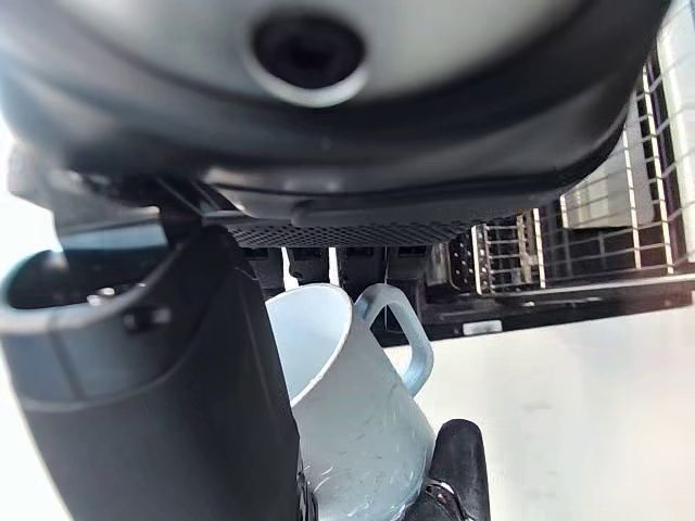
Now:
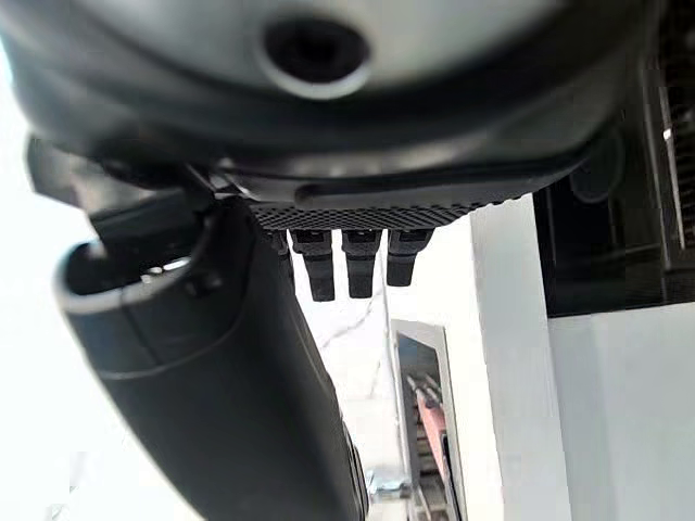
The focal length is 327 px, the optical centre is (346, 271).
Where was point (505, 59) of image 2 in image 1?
on the gripper
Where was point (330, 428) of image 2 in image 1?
on the gripper
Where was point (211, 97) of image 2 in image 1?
on the gripper
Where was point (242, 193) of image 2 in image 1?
on the gripper
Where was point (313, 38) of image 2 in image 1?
on the gripper
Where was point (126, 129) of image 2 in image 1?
on the gripper
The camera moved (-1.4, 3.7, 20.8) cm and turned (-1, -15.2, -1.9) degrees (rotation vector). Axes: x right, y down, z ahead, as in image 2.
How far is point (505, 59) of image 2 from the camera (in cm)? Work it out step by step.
Same point in image 1: it moves with the camera, so can't triangulate
Depth by eye ≈ 4.5 cm
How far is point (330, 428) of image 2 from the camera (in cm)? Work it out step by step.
Same point in image 1: it moves with the camera, so can't triangulate
Depth by eye ≈ 8.4 cm
